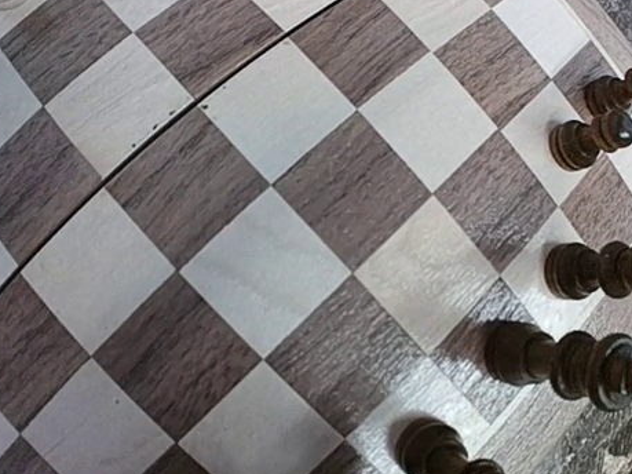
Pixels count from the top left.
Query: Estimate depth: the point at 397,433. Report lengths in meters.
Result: I'd estimate 0.115 meters.
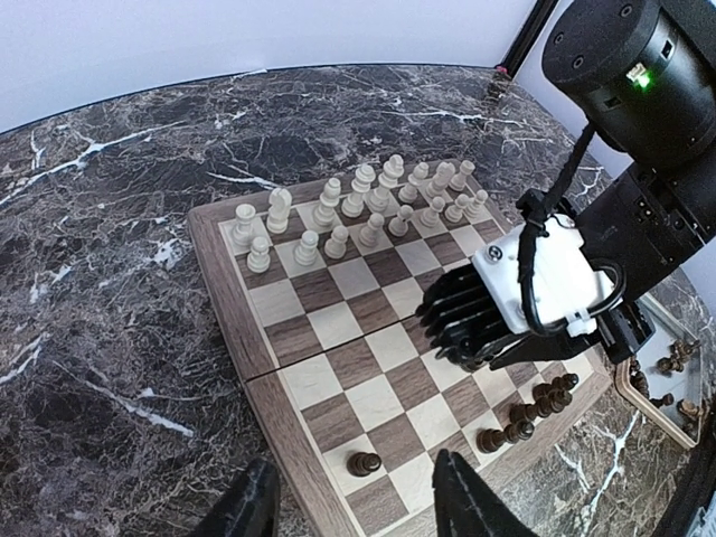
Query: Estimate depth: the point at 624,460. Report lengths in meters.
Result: I'd estimate 0.277 meters.
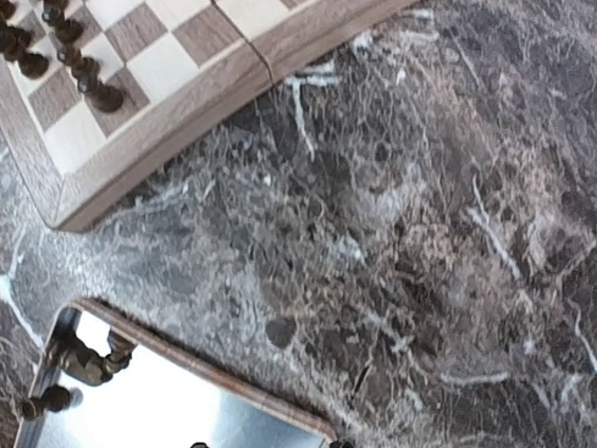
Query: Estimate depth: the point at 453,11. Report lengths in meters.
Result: I'd estimate 0.228 meters.
